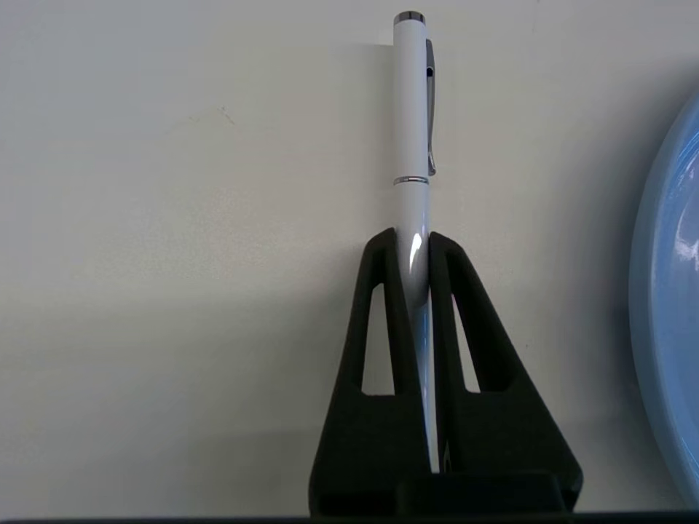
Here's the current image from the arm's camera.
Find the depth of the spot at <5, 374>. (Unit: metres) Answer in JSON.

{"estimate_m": 0.117}

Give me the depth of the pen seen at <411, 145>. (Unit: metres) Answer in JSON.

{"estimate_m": 0.118}

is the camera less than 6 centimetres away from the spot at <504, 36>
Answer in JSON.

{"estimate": false}

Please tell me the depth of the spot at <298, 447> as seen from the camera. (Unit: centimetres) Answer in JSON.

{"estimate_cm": 12.5}

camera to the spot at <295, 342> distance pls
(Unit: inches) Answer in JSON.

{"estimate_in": 5.1}

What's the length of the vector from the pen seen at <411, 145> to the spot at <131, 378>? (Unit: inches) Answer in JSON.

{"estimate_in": 3.6}

